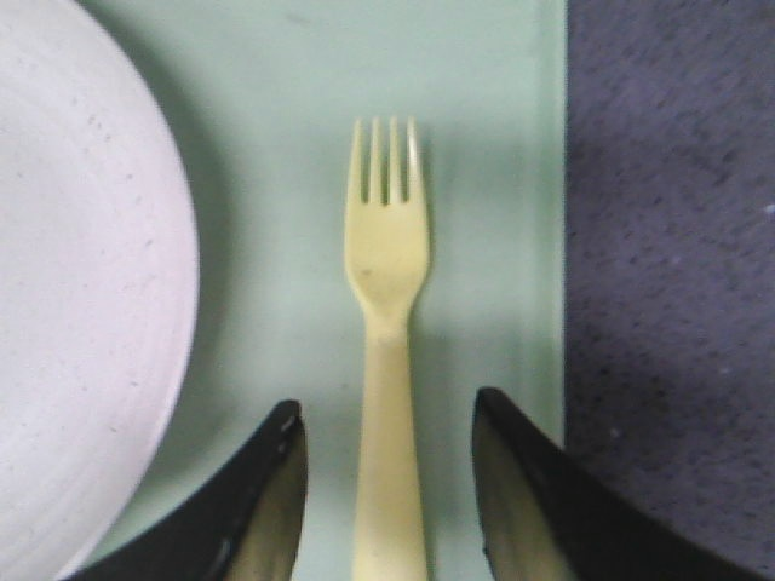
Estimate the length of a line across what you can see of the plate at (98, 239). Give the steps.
True size ≈ 13.3 cm
Opposite edges: (98, 26), (98, 539)
Apparent size = 539 - 26 = 513 px
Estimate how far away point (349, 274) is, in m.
0.179
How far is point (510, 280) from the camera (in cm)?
18.3
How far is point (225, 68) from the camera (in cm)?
18.9
